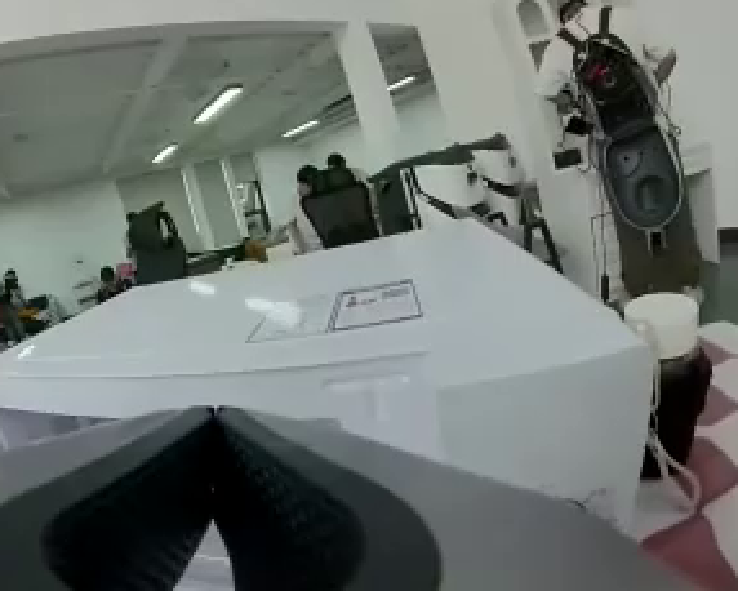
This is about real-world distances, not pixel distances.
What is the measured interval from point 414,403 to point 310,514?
0.300 feet

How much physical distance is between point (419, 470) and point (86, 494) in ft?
0.224

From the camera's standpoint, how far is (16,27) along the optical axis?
1156mm

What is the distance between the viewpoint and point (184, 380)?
161 mm

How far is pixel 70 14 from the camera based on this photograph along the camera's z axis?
1.340 meters

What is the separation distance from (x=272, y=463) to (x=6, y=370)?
24.6cm

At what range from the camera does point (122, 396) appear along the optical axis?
0.167 meters

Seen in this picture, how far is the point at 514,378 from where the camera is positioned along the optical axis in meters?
0.159

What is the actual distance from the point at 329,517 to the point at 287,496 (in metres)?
0.014

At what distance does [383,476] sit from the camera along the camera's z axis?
8.3 cm

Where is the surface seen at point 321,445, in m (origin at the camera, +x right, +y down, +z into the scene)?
(-0.010, 0.036, 0.092)

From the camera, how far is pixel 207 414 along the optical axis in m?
0.098

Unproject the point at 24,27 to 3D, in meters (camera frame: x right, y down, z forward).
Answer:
(-1.735, -1.424, 1.185)

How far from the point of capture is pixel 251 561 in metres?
0.095

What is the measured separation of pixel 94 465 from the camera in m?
0.065

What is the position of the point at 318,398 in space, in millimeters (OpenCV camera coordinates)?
(-19, 43, 163)
